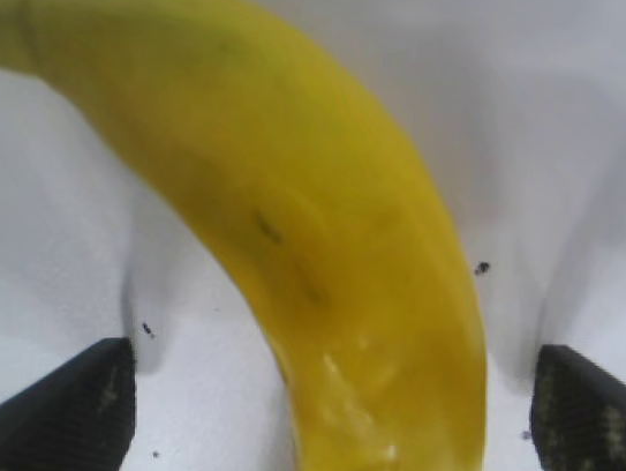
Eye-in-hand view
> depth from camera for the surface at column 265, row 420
It's 14.3 cm away.
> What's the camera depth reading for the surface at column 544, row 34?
About 10.6 cm.
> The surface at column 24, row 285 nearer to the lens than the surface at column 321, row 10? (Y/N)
N
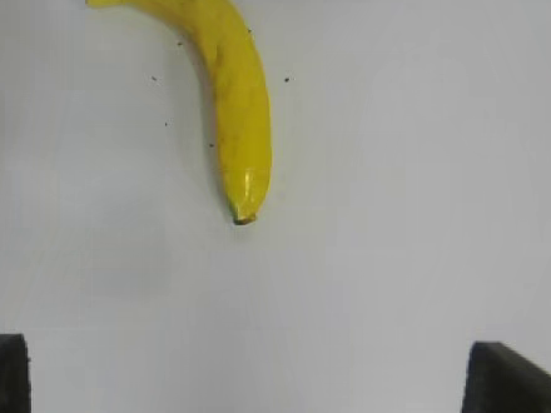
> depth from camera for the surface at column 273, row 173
It's 41.7 cm away.
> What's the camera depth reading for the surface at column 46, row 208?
About 40.7 cm.
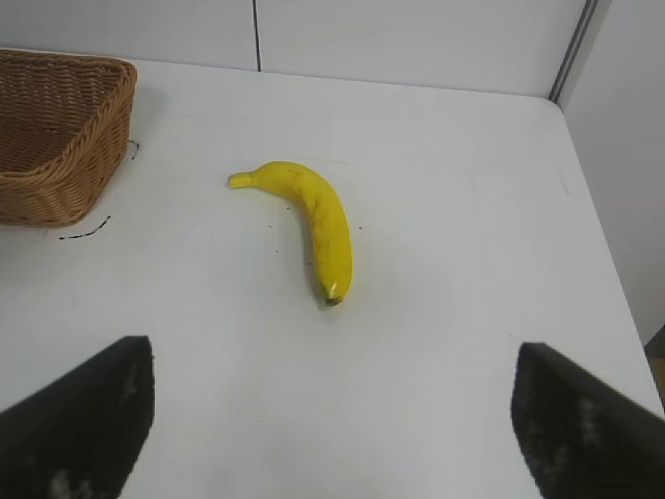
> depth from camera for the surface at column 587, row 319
It's 44.2 cm away.
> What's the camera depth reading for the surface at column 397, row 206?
About 53.4 cm.
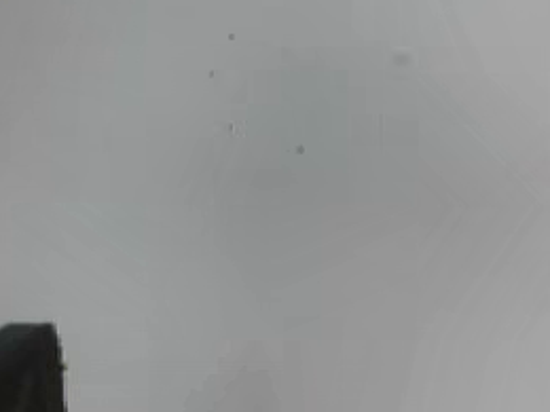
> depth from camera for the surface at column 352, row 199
It's 45.1 cm away.
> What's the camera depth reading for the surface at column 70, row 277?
About 44.5 cm.
